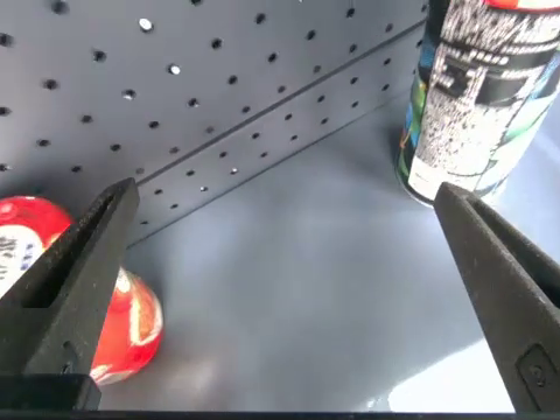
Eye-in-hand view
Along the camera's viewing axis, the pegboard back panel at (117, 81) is 17.4 centimeters out.
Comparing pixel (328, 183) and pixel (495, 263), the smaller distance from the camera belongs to pixel (495, 263).
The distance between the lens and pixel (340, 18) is 21.2 centimeters.
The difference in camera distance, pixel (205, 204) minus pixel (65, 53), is 12.6 centimeters.
